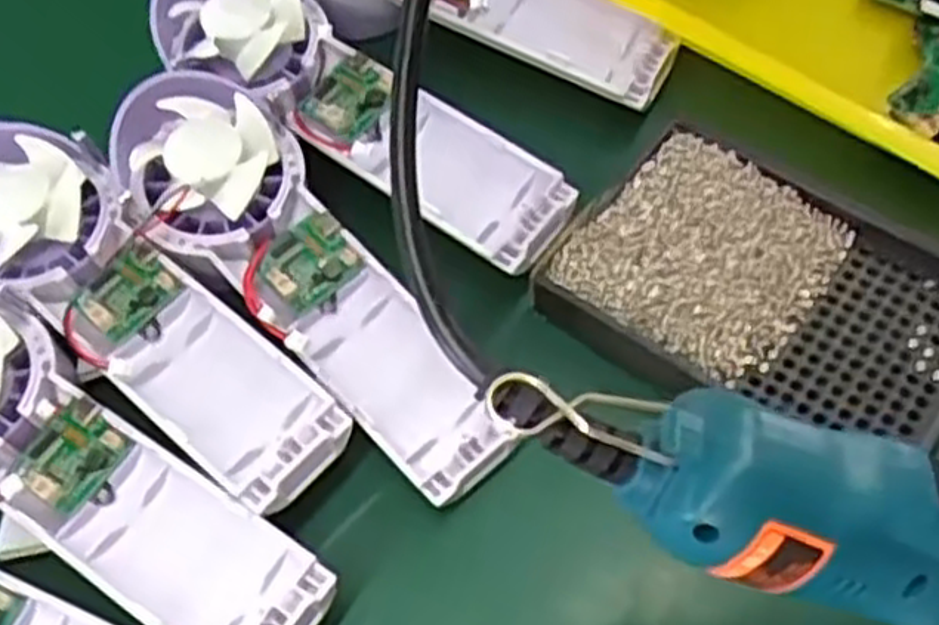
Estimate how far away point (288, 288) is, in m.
0.318
